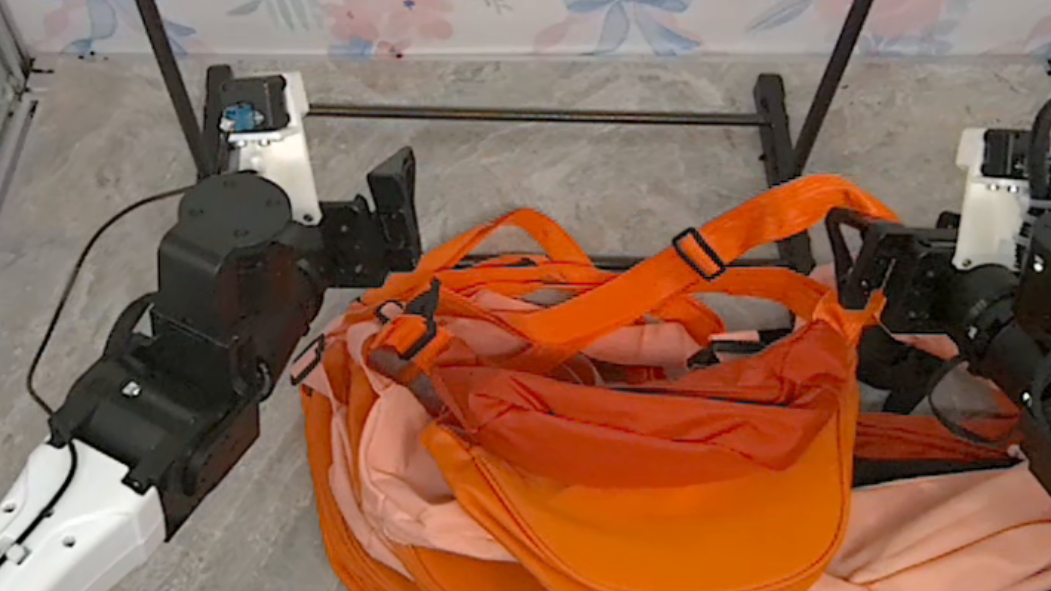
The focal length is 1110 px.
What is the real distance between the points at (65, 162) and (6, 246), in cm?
10.9
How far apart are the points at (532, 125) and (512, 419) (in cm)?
49.1
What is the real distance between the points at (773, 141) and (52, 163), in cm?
74.6
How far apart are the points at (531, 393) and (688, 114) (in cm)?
53.3
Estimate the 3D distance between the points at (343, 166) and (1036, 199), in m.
0.675
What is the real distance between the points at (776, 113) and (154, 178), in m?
0.650
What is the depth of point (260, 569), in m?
0.882
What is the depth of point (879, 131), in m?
1.184
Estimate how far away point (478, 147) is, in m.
1.167
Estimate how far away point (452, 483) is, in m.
0.752
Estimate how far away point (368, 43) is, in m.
1.259
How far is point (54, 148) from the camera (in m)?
1.168
